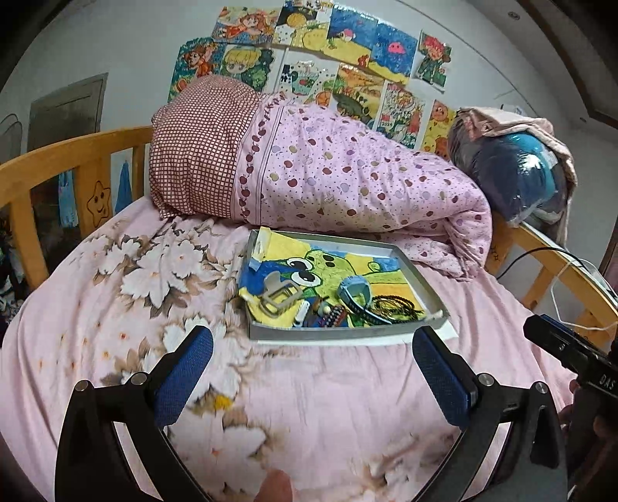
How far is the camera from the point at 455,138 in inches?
29.08

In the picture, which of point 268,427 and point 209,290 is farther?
point 209,290

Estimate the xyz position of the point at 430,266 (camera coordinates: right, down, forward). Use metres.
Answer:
(0.328, 0.016, 0.589)

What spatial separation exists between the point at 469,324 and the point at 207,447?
1.624ft

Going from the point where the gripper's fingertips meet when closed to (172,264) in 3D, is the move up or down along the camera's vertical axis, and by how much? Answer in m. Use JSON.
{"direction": "up", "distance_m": 0.028}

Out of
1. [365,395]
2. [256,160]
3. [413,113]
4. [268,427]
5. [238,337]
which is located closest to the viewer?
[268,427]

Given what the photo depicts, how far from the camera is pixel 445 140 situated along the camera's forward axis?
117.2 cm

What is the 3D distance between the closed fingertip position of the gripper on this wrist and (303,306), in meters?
0.245

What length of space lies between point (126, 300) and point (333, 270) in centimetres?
38.2

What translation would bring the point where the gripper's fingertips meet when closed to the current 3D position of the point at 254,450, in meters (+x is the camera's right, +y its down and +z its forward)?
(-0.053, 0.147, 0.038)

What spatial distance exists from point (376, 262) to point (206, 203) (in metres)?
0.417

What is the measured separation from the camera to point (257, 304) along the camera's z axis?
0.336 meters

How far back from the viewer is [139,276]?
0.316 m

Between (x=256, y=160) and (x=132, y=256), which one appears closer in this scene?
(x=132, y=256)

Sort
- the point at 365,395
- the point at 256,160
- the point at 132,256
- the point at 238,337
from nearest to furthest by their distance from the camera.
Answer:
the point at 365,395 < the point at 238,337 < the point at 132,256 < the point at 256,160

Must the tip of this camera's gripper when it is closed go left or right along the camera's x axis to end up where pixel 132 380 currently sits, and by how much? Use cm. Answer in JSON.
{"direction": "left", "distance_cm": 6.4}

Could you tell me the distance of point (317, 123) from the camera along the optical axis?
522 millimetres

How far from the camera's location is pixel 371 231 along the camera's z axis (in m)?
0.573

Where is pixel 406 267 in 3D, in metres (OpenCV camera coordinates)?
(0.224, 0.017, 0.523)

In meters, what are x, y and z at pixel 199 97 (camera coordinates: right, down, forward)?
(-0.286, -0.422, 0.456)

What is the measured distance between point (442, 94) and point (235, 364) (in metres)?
1.617

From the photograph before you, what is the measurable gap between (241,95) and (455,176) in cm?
59.5

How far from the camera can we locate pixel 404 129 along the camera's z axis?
1.119m

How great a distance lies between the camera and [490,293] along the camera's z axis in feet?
1.646

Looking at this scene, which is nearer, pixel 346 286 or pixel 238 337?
pixel 238 337

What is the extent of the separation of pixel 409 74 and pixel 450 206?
1.028 m

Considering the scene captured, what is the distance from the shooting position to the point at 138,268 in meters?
0.328
